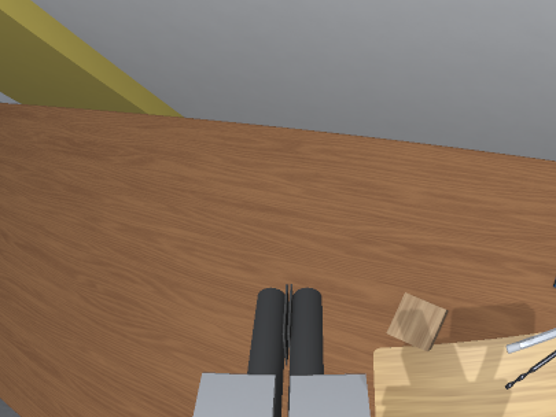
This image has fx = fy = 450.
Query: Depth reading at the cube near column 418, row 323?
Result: 41.1 cm.
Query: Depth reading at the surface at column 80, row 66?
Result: 118.3 cm.
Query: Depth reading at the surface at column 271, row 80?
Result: 112.5 cm.
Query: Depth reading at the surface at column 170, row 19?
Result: 93.7 cm.
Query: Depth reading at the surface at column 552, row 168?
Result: 42.8 cm.
